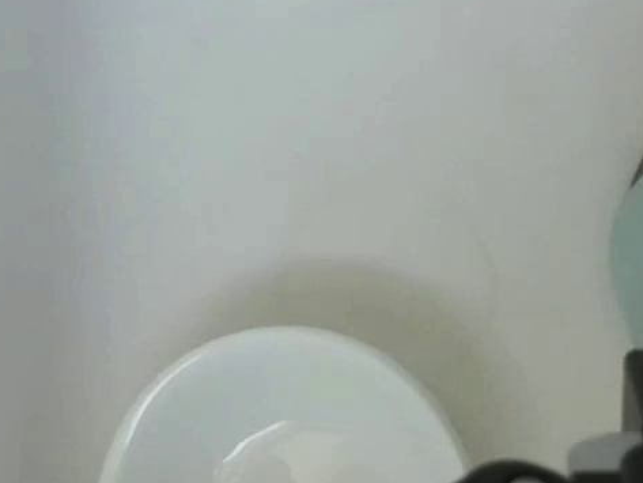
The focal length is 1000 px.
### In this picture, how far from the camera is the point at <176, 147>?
approx. 0.402 m

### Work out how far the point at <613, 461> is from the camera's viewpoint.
approx. 0.131 m

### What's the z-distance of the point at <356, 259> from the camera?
approx. 0.375 m

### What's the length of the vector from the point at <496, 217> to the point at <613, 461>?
approx. 0.230 m

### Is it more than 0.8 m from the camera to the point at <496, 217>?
no

